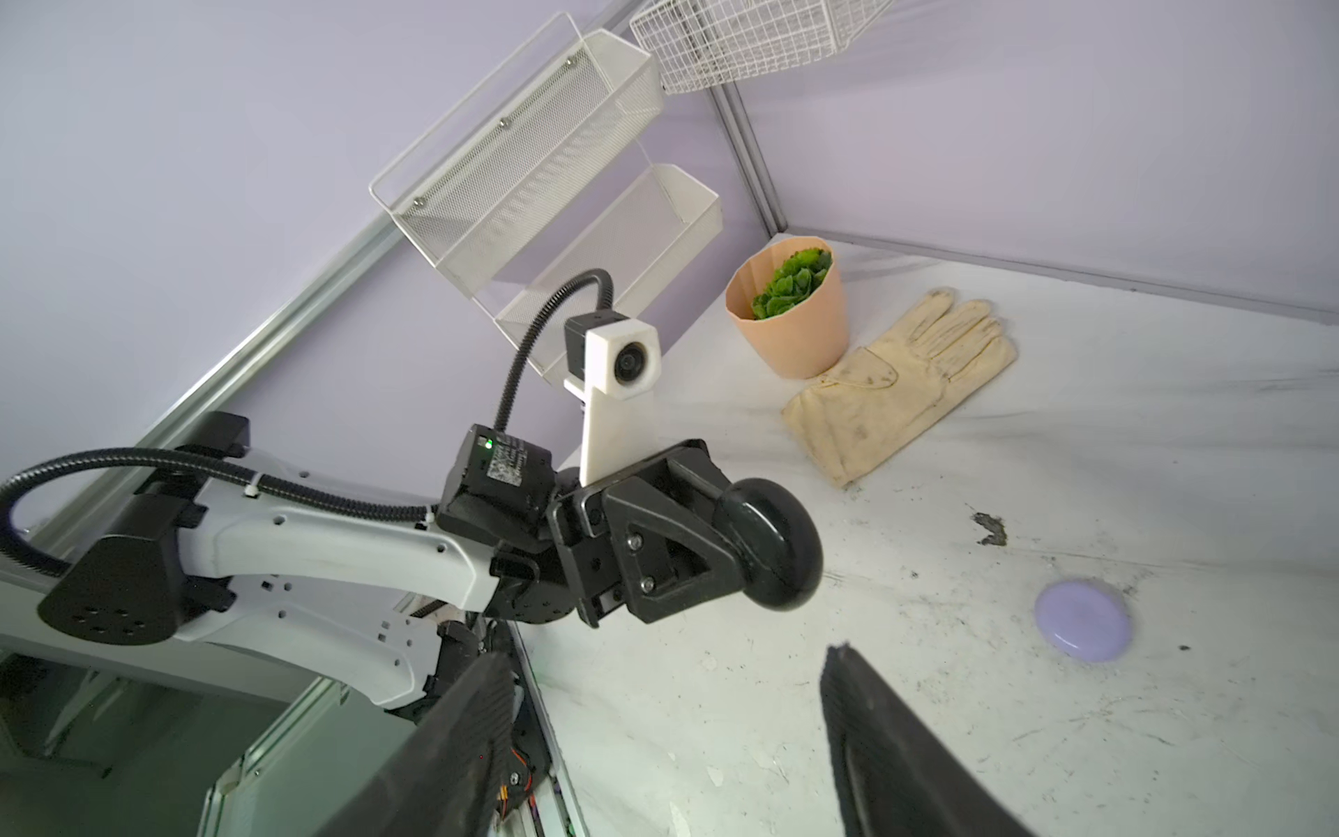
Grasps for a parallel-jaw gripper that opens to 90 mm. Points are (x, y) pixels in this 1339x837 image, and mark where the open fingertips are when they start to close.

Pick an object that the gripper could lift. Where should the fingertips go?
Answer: [[1018, 604], [1153, 650]]

